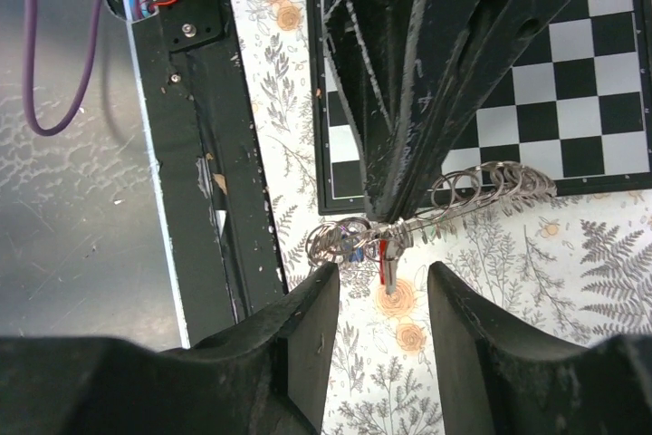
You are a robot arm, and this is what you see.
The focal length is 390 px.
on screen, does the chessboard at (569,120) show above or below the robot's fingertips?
above
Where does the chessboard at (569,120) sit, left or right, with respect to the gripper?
right
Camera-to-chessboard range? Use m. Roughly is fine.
around 0.35 meters
